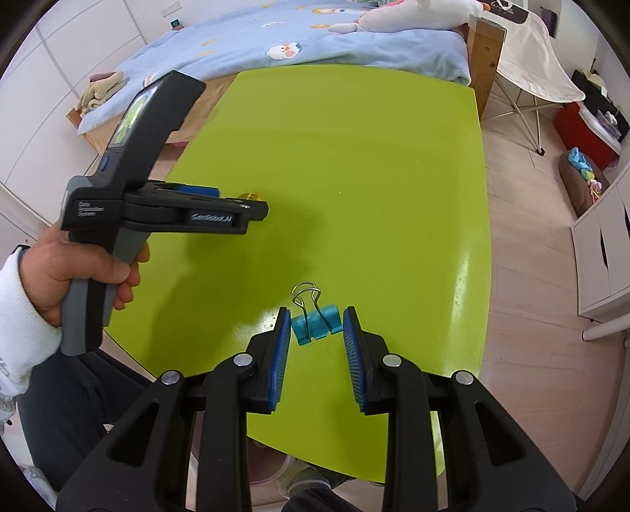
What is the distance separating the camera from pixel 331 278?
211mm

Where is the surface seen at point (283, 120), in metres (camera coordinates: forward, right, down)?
(0.312, -0.046, -0.196)

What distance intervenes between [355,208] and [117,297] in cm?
22.9

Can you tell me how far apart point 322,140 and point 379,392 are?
0.937 ft

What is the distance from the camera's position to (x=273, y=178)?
0.876ft

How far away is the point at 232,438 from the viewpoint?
0.047m

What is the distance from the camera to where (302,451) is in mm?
151

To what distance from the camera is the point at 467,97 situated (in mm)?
293

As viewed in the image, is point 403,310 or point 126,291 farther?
point 403,310

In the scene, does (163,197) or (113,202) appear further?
(163,197)

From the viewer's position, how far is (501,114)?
775mm

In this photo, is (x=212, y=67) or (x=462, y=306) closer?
(x=462, y=306)

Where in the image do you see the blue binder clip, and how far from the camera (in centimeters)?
(315, 325), 11.9 centimeters

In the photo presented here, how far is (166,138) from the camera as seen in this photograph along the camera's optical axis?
0.112m

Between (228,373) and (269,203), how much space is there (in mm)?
206

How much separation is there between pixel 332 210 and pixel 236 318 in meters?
0.138

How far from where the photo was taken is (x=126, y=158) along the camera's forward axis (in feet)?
0.311

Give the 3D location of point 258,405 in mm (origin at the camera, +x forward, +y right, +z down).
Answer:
(65, -18, 47)
